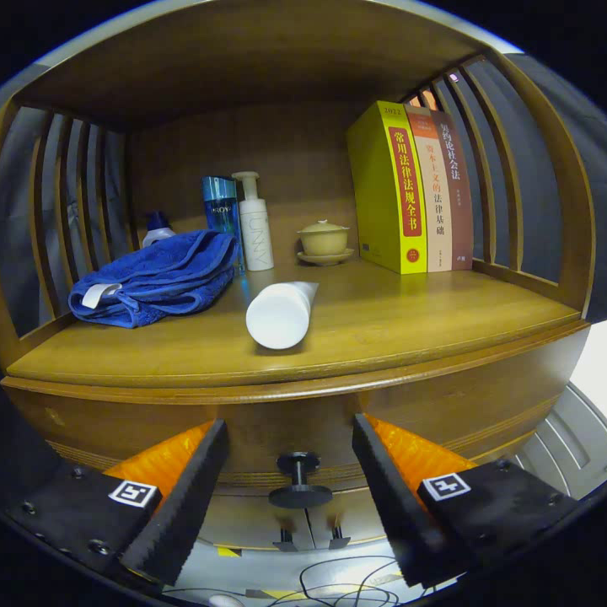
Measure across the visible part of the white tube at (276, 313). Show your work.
Actual span ≈ 3.9 cm
Edge pixels: (247, 307), (310, 320)
Apparent span = sqrt((310 - 247)^2 + (320 - 307)^2) = 64 px
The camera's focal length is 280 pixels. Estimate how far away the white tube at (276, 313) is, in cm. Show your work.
Distance from the camera = focal length * actual span / apparent span = 280 * 3.9 / 64 = 17.1 cm
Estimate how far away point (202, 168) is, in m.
0.426
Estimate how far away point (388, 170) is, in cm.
29.9
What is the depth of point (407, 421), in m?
0.154
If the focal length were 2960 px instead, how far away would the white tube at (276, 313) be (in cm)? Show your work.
Distance from the camera = focal length * actual span / apparent span = 2960 * 3.9 / 64 = 180.4 cm
